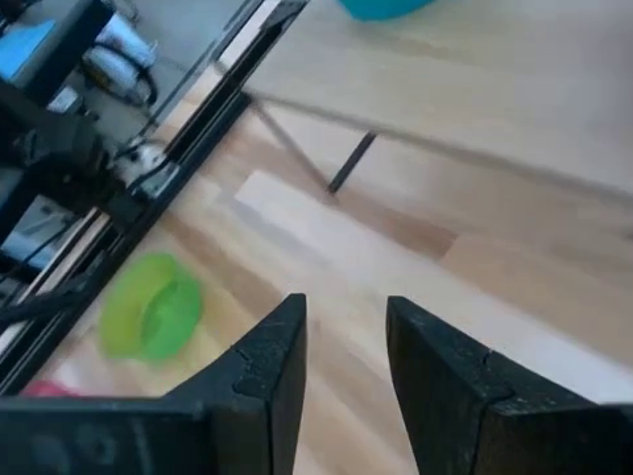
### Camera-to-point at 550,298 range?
11.5 in from the camera.

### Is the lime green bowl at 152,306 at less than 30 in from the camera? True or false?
True

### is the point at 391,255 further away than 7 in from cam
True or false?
True

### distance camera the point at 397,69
9.9 in or so.

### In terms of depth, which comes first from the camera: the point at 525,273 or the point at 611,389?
Pretty sure it's the point at 611,389.

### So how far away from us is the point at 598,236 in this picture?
Somewhere near 11.6 in.

